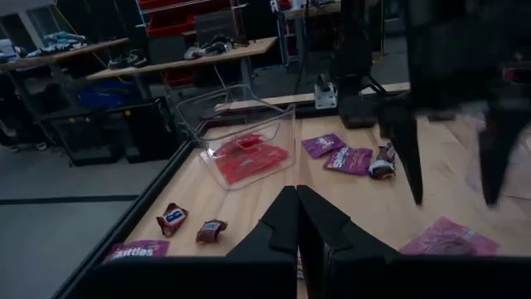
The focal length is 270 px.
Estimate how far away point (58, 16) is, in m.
4.01
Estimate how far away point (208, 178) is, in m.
0.50
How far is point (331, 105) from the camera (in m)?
0.65
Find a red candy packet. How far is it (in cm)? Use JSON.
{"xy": [445, 229], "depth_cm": 31.2}
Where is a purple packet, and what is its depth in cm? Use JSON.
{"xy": [319, 145], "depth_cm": 52.3}
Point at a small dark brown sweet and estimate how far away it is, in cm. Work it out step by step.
Position in the image: (214, 225)
Opposite edges: (202, 243), (218, 220)
Size in pixels = √((218 − 202)² + (243 − 220)²) = 28 px
Real size ≈ 3.7 cm
Distance from the camera = focal length × real size ÷ size in pixels = 270 × 3.7 ÷ 28 = 35.7 cm
